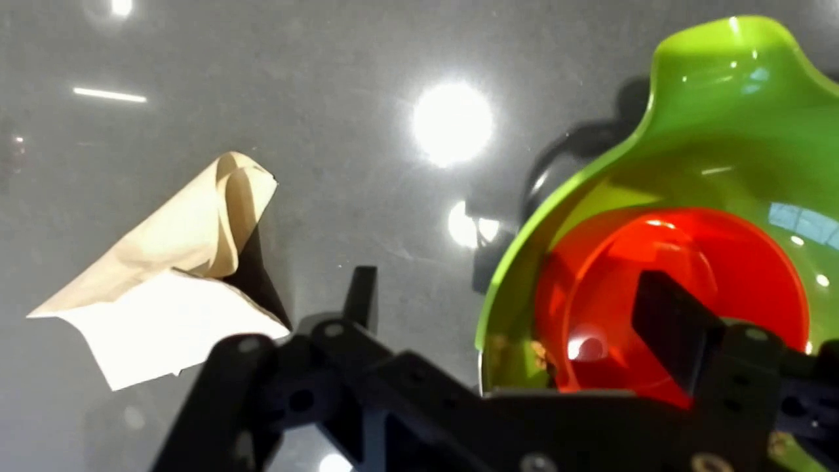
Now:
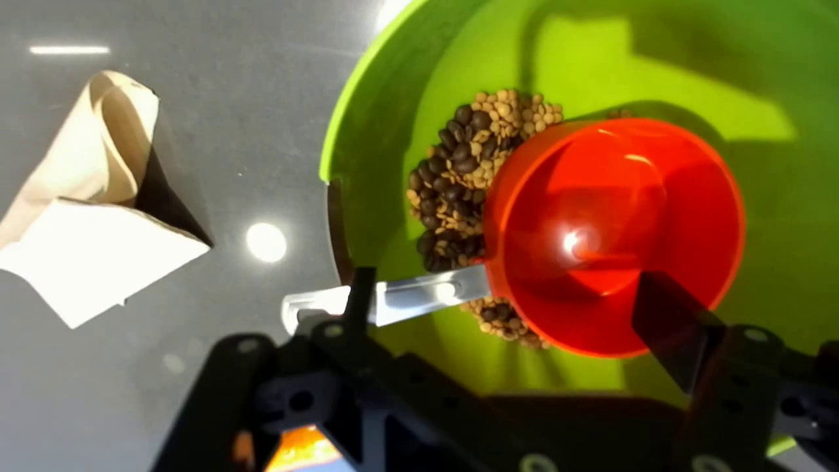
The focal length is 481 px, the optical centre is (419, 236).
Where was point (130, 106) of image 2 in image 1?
[247, 186]
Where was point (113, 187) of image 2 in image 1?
[217, 262]
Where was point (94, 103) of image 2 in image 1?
[219, 179]
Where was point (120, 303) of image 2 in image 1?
[175, 373]
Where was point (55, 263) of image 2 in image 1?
[134, 327]
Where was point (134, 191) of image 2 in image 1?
[234, 268]
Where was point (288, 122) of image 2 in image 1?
[401, 224]
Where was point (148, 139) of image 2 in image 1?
[255, 219]
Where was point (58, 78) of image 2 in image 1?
[183, 151]
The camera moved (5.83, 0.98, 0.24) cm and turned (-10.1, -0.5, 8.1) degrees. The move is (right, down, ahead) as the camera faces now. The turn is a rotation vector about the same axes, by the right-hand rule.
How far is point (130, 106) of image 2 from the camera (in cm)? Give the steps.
Same point in image 1: (247, 186)
Lens distortion: small
Without the rotation = (247, 186) rotated by (10.1, 0.5, -8.1) degrees = (235, 124)
Disparity in x = 235 - 130 = 105 px
Pixels from centre = 235 - 419 = -184 px
Depth = (focal length * move right - pixels from centre * move ahead) / disparity = (481 * 5.83 - (-184) * 0.24) / 105 = (2804.23 - (-44.16)) / 105 = 2848.39 / 105 = 27.1 cm
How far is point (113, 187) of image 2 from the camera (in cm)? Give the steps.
Same point in image 1: (217, 262)
Lens distortion: small
Without the rotation = (217, 262) rotated by (10.1, 0.5, -8.1) degrees = (221, 205)
Disparity in x = 221 - 113 = 108 px
Pixels from centre = 221 - 419 = -198 px
Depth = (focal length * move right - pixels from centre * move ahead) / disparity = (481 * 5.83 - (-198) * 0.24) / 108 = (2804.23 - (-47.52)) / 108 = 2851.75 / 108 = 26.4 cm
